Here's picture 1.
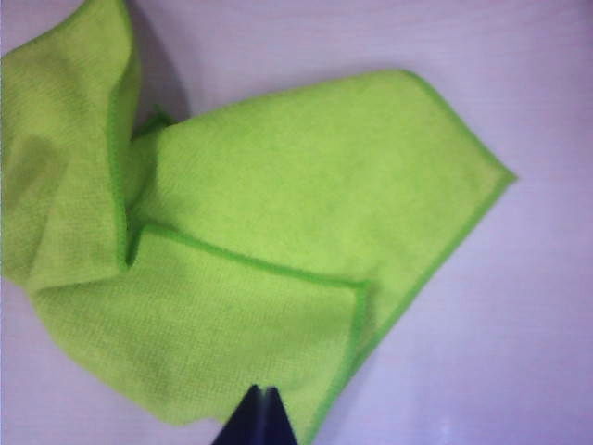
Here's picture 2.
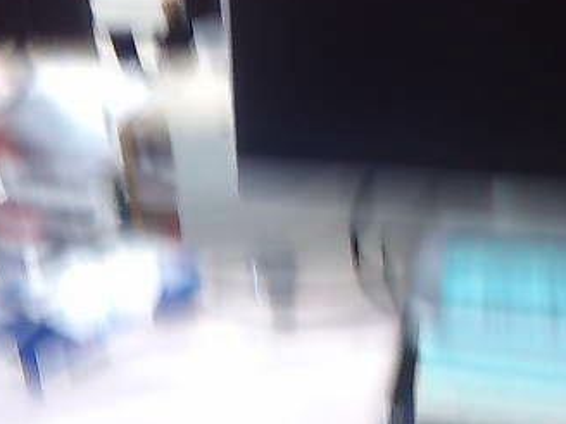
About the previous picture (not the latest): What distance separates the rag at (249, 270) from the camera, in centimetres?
~21 cm
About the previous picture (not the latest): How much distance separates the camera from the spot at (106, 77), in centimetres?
~19 cm
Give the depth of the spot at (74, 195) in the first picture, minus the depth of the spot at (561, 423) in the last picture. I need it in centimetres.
-29 cm
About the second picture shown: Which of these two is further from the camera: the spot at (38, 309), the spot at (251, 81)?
the spot at (38, 309)
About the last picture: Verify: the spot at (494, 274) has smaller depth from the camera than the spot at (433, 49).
nope
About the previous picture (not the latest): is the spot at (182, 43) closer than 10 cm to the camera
nope
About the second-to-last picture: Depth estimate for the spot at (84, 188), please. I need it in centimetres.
~17 cm
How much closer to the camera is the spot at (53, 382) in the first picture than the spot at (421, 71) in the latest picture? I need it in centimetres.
24 cm
